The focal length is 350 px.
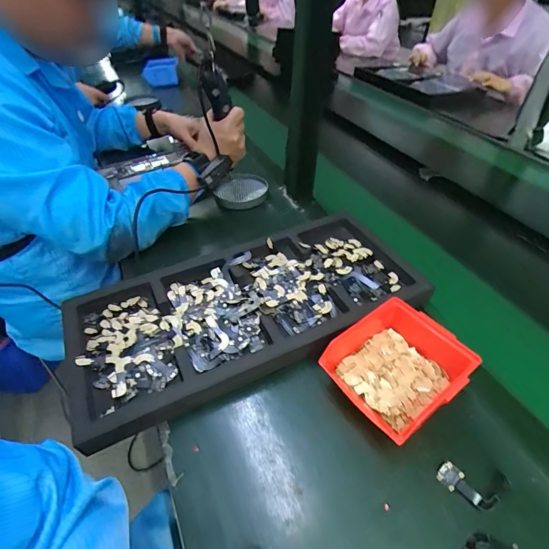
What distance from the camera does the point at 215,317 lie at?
486 millimetres

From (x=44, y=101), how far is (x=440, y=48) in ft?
4.774

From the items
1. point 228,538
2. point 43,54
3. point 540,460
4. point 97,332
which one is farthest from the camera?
point 43,54

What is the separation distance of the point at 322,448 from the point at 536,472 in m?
0.220

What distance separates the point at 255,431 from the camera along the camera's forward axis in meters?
0.389

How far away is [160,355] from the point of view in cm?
44.5

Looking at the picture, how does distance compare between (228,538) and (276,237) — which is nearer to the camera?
(228,538)

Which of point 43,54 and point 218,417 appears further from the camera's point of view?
point 43,54

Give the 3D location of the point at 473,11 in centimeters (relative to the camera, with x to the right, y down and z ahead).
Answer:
(67.7, -89.2, 118.2)

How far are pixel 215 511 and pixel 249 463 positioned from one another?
0.052m

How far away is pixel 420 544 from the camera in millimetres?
318

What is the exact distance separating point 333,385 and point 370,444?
0.074 m

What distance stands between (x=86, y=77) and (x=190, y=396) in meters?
1.416

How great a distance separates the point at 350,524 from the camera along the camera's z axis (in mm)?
330

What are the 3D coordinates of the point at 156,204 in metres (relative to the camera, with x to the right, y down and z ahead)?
(-0.197, -0.116, 0.580)

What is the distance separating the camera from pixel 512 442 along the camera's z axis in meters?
0.379

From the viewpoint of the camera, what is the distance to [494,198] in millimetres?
1058

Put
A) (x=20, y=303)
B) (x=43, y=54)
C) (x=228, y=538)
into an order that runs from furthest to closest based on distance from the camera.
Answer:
(x=20, y=303) > (x=43, y=54) > (x=228, y=538)

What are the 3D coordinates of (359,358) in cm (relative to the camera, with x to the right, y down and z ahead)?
(10.7, 10.6, 43.7)

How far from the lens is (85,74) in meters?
1.303

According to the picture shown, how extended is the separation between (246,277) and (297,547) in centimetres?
33.5

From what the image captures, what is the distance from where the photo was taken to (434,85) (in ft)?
4.123

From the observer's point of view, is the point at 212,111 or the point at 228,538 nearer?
the point at 228,538
